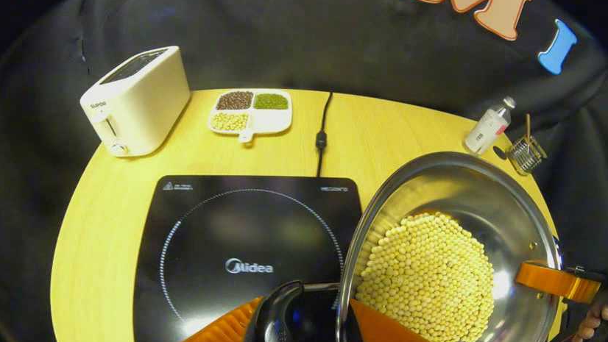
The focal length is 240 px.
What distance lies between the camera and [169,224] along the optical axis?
24.1 centimetres

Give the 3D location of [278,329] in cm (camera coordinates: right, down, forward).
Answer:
(-1.5, 9.9, 10.1)

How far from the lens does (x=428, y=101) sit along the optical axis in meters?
0.540

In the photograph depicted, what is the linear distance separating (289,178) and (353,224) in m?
0.106

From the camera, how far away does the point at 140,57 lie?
33.3 cm

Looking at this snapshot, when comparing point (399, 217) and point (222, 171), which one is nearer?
point (399, 217)

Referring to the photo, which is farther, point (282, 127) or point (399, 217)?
point (282, 127)

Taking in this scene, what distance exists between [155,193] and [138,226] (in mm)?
72

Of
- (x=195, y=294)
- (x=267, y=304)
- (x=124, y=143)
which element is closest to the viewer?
(x=267, y=304)

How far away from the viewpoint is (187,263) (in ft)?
0.698

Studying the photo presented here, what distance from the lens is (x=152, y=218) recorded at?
0.243 m

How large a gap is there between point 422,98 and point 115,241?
2.397 feet

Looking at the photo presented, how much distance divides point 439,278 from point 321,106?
43.5 centimetres

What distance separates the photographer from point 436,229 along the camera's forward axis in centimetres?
20.5

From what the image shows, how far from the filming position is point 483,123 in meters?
0.399

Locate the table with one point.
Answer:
[99,243]

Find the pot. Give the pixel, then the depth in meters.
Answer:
(496, 228), 0.195 meters

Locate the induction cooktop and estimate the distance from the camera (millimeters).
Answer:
[216, 228], 246 millimeters

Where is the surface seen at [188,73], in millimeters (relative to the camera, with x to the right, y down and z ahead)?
(-266, -270, 465)

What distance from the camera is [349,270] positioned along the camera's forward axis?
0.124 m
